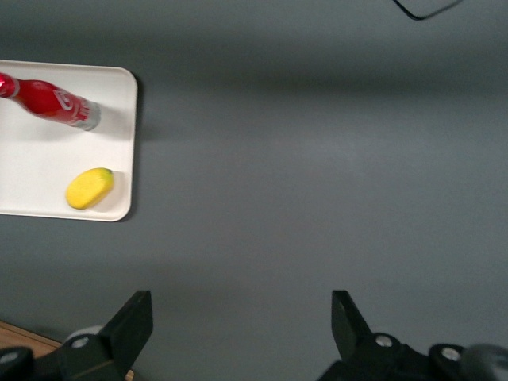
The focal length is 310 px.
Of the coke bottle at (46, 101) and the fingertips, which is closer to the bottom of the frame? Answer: the fingertips
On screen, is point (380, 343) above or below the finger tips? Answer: below
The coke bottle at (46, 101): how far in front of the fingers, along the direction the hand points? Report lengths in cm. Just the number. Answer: 26.5
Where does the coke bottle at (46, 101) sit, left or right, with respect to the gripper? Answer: left
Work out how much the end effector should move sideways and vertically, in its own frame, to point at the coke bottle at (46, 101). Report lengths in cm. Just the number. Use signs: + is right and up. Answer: -27.2, 13.9
